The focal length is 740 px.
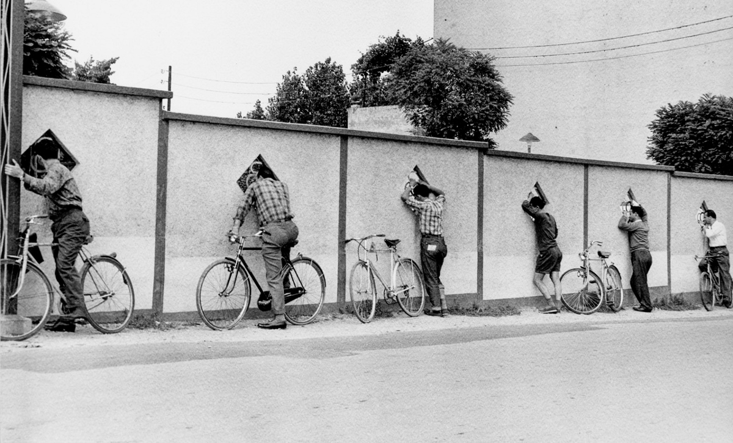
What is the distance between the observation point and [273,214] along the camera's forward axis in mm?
9305

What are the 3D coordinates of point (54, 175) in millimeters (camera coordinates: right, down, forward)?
(-3259, -478, 7727)

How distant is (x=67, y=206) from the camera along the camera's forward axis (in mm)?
7883

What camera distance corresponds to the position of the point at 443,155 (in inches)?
471

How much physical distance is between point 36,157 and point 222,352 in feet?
9.66

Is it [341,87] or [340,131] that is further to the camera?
[341,87]

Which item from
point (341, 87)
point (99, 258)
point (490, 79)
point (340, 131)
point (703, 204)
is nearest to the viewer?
point (99, 258)

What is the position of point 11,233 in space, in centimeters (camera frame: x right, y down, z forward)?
(-371, 13, 773)

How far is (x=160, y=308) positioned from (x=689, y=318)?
9521 millimetres

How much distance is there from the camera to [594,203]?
14281 millimetres

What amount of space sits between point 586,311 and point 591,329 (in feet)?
8.41

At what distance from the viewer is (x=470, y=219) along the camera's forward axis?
480 inches

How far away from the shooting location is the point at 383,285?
10992 mm

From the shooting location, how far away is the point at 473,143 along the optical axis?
12148mm

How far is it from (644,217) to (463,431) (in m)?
10.8

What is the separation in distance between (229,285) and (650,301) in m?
8.77

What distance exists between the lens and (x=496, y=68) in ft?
114

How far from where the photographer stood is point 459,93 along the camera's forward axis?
3088cm

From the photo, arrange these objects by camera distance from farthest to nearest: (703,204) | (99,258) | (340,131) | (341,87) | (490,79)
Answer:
(341,87), (490,79), (703,204), (340,131), (99,258)

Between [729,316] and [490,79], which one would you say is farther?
[490,79]

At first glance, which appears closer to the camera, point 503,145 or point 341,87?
point 503,145

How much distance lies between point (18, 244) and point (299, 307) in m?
3.71

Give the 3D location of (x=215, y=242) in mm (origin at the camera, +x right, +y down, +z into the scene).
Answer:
(-1913, 263, 9375)
